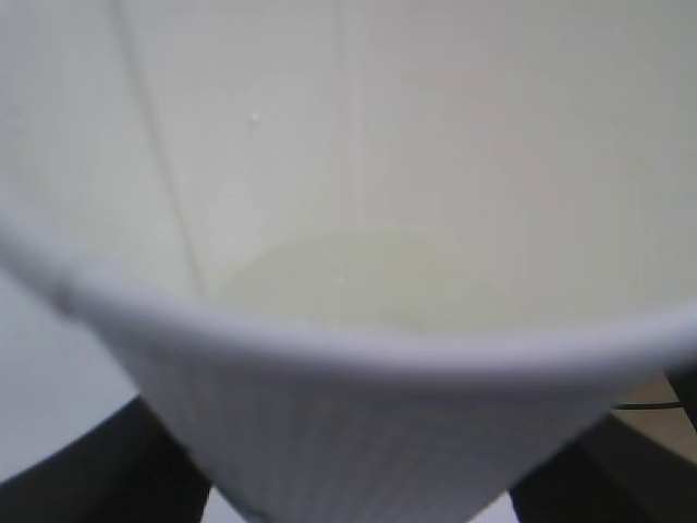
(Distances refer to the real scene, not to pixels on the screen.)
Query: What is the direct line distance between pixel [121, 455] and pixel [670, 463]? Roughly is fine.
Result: Approx. 8 cm
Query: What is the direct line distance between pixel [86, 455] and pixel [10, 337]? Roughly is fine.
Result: Approx. 33 cm
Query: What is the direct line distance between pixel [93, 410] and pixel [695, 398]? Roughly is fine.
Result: Approx. 38 cm
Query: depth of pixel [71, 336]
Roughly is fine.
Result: Approx. 35 cm
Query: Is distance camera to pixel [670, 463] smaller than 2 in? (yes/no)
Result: No
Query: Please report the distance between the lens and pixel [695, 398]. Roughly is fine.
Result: Approx. 35 cm
